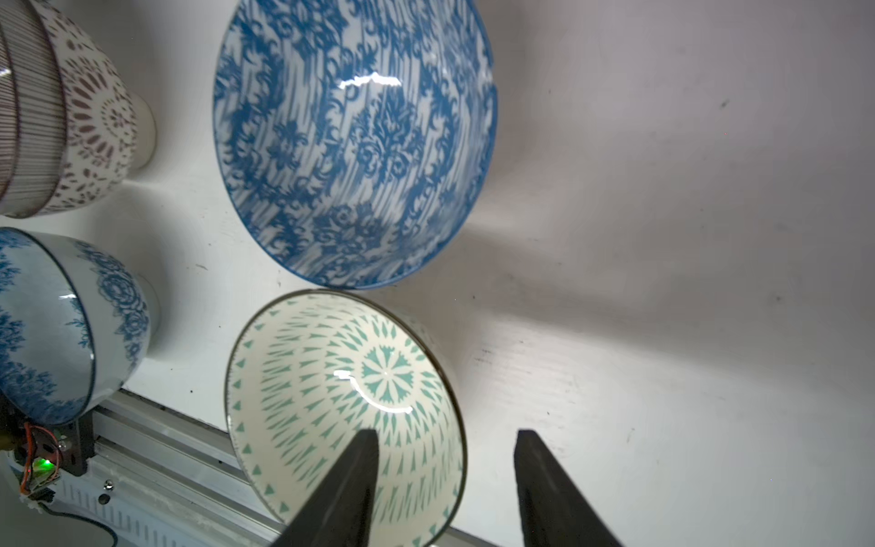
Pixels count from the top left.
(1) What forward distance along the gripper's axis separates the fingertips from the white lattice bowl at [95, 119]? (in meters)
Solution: About 0.103m.
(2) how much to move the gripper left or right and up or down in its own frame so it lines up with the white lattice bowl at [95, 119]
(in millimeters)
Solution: It's 172mm to the left and 83mm up in the gripper's frame.
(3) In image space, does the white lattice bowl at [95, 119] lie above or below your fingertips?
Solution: In the shot, the white lattice bowl at [95, 119] is above the fingertips.
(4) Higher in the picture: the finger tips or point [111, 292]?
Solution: Point [111, 292] is higher in the picture.
